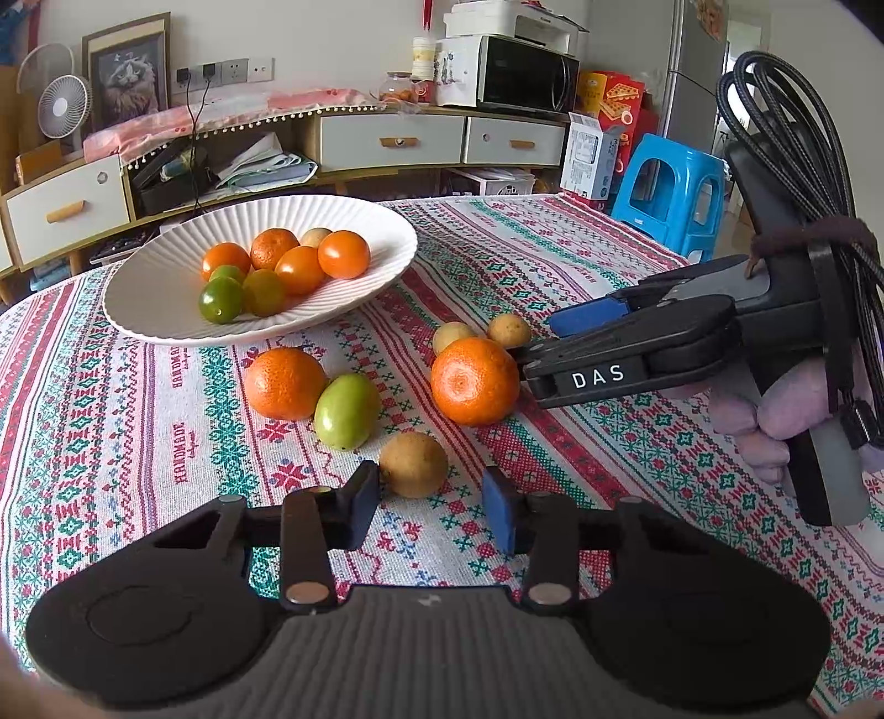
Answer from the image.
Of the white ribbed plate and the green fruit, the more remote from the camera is the white ribbed plate.
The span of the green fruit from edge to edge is three centimetres.
